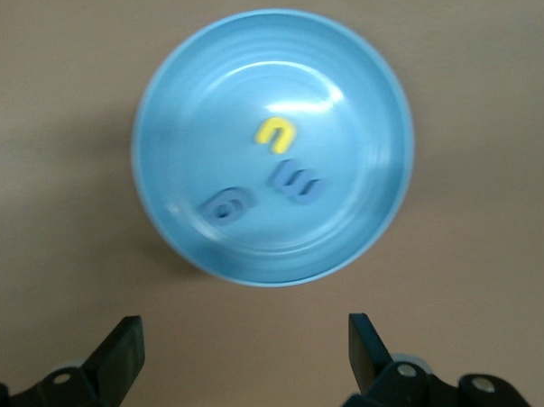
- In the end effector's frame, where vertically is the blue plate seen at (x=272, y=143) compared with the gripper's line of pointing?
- Nudge it 0.084m up.
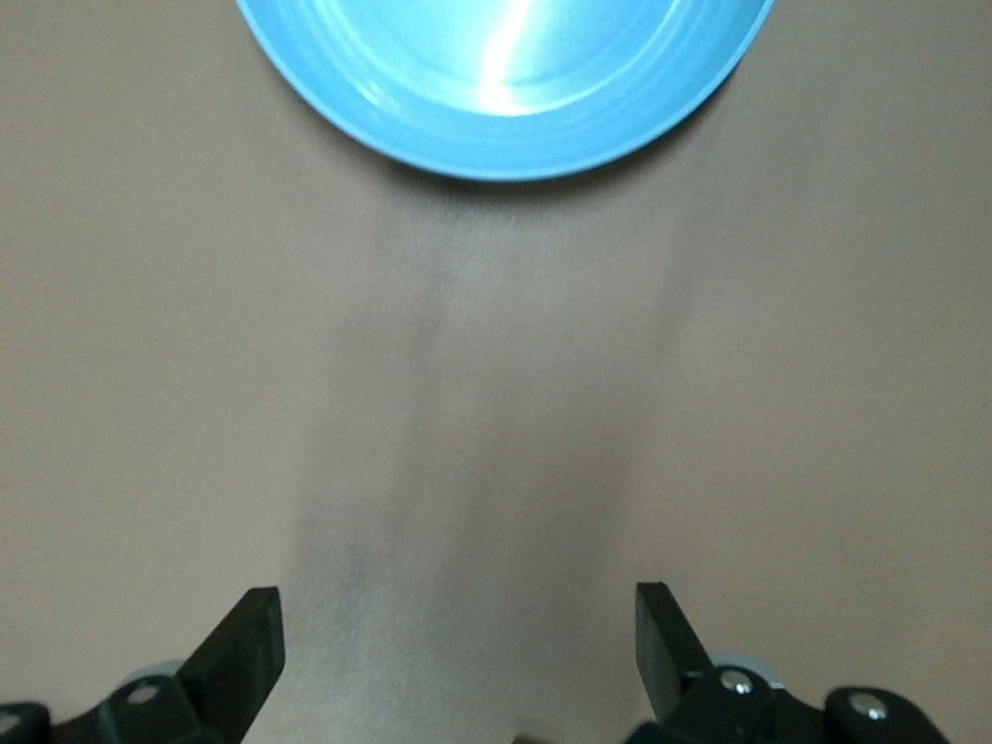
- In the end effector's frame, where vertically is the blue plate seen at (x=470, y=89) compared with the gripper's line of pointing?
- Nudge it 0.158m up.
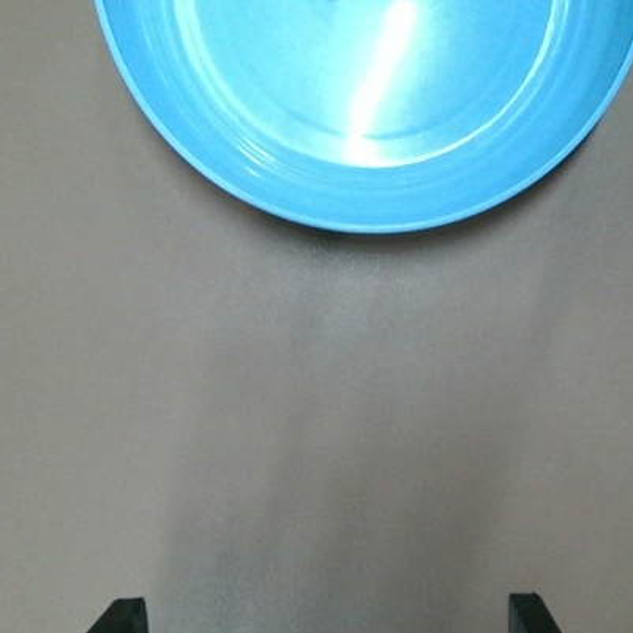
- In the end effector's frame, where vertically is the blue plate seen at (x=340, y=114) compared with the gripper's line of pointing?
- Nudge it 0.153m up.
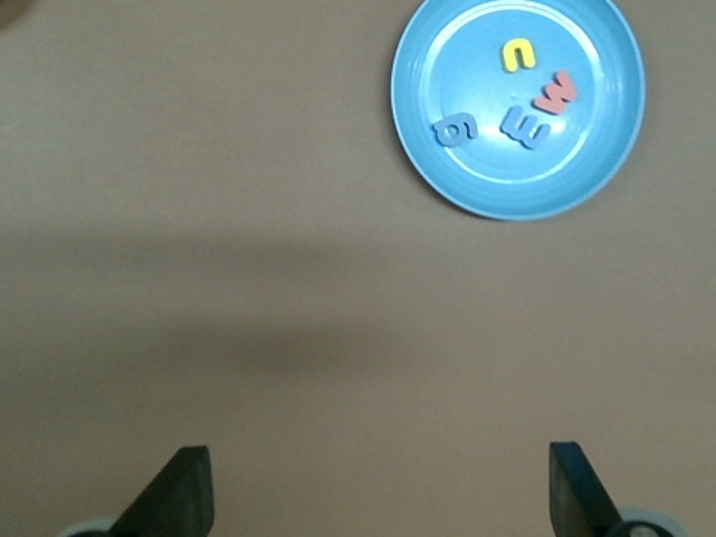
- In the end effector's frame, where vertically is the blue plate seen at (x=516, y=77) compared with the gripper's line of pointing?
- Nudge it 0.156m up.
